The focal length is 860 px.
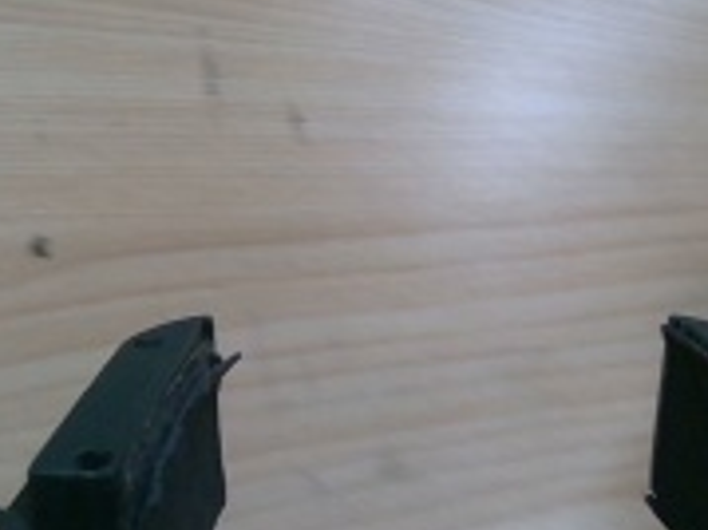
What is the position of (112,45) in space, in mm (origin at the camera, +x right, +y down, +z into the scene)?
(-65, -59, 235)

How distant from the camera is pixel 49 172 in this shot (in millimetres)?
202

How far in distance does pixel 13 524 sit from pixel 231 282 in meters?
0.126

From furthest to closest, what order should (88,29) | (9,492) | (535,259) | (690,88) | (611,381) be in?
1. (690,88)
2. (88,29)
3. (535,259)
4. (611,381)
5. (9,492)

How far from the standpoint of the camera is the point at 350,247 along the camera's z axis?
205 mm

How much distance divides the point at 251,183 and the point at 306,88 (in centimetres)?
4.2

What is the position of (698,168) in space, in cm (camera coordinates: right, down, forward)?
(10.0, -2.8, 25.3)

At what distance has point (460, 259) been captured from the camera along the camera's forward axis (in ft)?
0.689

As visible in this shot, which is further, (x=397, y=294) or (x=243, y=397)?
(x=397, y=294)

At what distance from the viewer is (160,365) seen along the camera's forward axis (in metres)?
0.087

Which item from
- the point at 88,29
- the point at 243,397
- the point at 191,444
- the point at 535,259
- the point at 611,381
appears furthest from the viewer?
the point at 88,29

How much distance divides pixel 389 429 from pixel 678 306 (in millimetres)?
87

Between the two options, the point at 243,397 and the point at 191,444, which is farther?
the point at 243,397

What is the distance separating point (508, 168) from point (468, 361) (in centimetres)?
6.8

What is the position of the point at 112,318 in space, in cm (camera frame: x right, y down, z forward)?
(-5.0, 1.1, 17.8)

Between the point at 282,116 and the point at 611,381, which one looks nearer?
the point at 611,381

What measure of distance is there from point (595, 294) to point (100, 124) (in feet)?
0.423

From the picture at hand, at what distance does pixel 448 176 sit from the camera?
0.751ft

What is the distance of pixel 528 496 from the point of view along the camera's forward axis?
0.560ft

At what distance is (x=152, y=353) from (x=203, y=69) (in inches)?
6.29

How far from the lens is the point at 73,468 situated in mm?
69

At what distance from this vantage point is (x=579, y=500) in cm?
17.2

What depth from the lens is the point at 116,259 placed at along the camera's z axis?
0.620 feet
